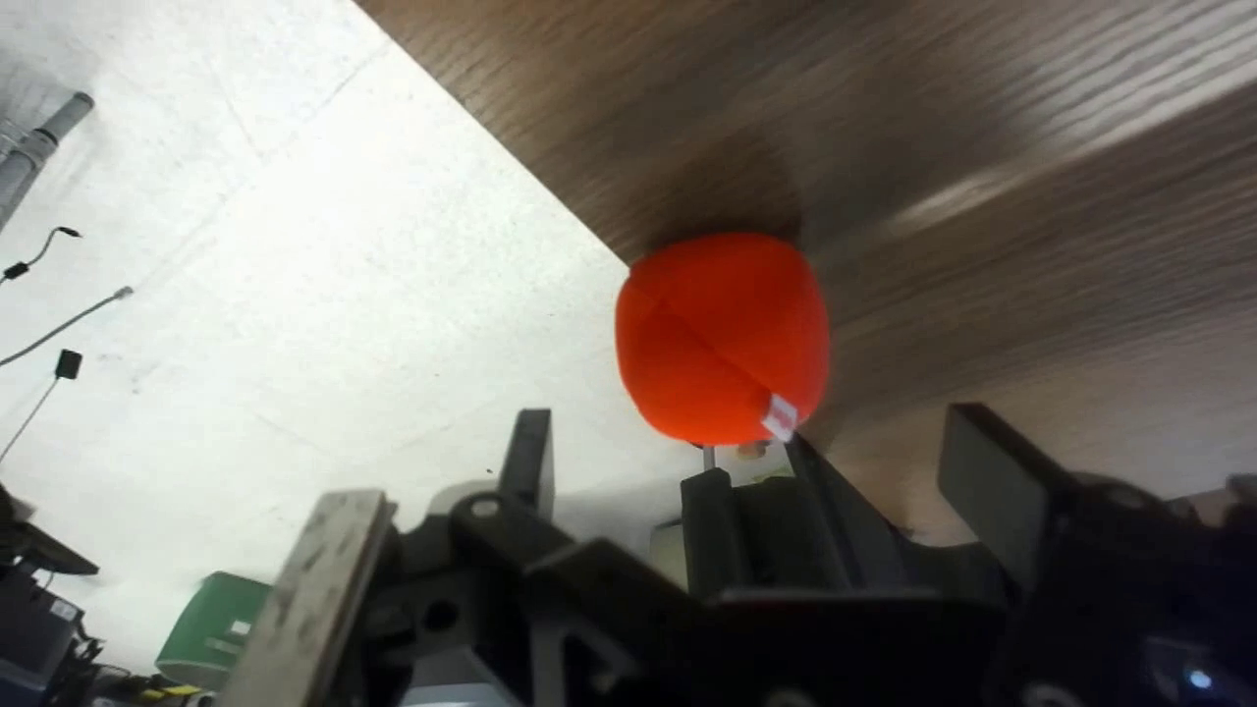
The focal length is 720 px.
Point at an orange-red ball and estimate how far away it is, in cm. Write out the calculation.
Pixel: (717, 334)
Edge pixels: (616, 349), (828, 331)
Size in the image = √((828 − 616)² + (349 − 331)²) = 213 px
Actual size ≈ 4.9 cm
Depth = focal length × actual size / size in the image = 720 × 4.9 / 213 = 16.6 cm
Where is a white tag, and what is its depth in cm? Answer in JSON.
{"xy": [782, 415], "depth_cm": 15.7}
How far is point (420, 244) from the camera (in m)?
1.19
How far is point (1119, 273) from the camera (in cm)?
17.9
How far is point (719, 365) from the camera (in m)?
0.15
